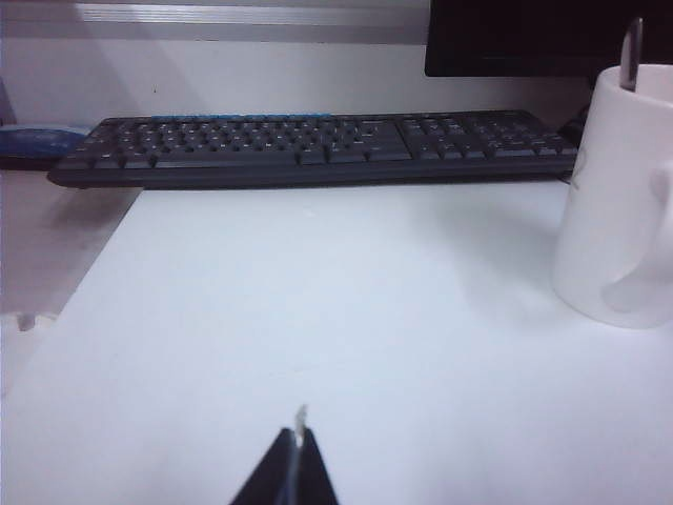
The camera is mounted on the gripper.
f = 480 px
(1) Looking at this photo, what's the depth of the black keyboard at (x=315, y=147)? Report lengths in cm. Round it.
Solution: 41 centimetres
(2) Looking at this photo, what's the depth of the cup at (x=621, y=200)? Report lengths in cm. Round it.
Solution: 24 centimetres
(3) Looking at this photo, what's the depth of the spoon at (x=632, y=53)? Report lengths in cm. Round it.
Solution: 23 centimetres
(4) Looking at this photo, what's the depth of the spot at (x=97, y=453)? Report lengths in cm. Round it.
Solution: 19 centimetres
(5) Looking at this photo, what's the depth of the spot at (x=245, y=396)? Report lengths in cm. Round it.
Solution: 22 centimetres
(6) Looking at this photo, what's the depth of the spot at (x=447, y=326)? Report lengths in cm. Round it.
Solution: 26 centimetres
